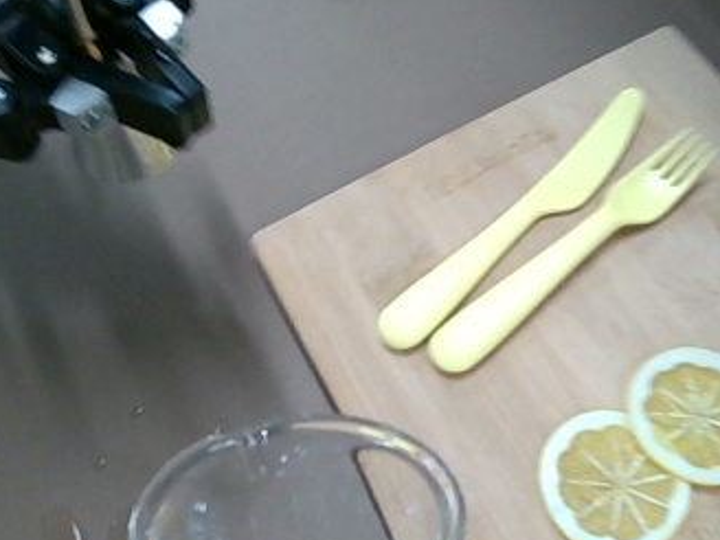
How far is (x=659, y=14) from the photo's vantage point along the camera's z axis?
451mm

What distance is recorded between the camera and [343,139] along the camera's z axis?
1.446 feet

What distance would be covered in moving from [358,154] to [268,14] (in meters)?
0.112

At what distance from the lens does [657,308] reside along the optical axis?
35.8 cm

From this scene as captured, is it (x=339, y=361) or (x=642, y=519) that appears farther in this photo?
(x=339, y=361)

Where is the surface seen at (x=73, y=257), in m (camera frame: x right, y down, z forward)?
(-0.143, -0.006, 0.430)

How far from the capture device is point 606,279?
1.205ft

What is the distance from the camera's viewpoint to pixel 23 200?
45.0 centimetres

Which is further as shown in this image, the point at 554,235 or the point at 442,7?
the point at 442,7

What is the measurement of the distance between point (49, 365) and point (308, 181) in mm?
154

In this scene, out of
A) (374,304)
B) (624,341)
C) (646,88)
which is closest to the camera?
(624,341)

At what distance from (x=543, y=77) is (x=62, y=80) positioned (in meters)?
0.261

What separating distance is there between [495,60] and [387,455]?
28.2 centimetres

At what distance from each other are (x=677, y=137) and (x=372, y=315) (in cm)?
16.1

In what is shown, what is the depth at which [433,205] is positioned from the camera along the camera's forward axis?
0.396m

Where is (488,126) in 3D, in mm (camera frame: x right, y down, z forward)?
(62, -69, 413)

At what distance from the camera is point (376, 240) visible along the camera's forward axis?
391 mm

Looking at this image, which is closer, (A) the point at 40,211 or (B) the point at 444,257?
(B) the point at 444,257

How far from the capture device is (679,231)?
1.226 ft

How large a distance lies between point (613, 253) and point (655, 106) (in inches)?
3.25

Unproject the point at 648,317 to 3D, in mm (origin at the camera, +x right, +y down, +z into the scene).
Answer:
(123, 20, 357)

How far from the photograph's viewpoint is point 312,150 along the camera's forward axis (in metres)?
0.440

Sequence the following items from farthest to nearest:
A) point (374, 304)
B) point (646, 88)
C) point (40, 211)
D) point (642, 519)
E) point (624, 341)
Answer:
point (40, 211)
point (646, 88)
point (374, 304)
point (624, 341)
point (642, 519)
